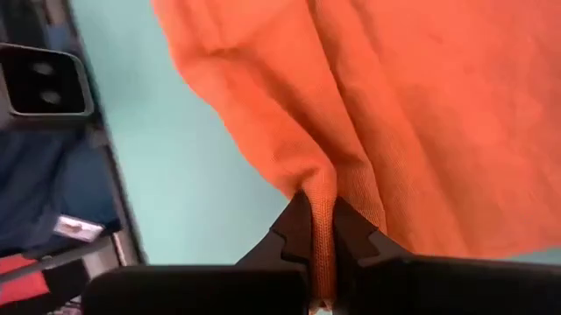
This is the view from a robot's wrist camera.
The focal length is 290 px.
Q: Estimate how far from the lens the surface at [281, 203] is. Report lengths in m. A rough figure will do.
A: about 0.15 m
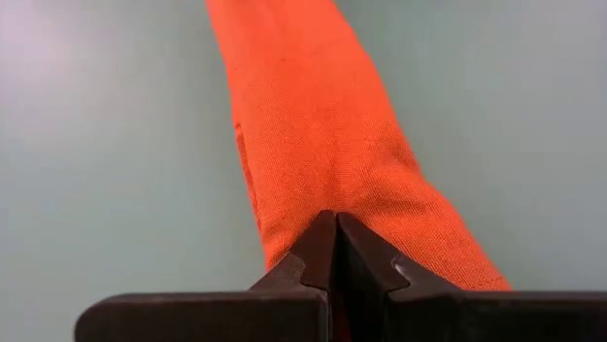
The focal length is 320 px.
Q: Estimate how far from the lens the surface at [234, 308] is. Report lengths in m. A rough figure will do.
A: about 0.04 m
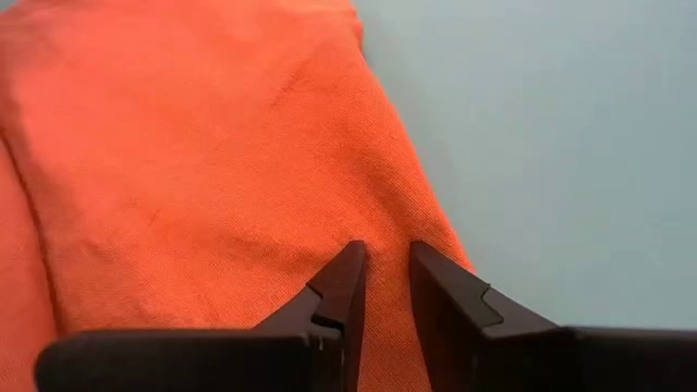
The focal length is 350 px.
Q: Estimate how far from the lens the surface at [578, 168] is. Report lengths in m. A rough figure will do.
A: about 0.13 m
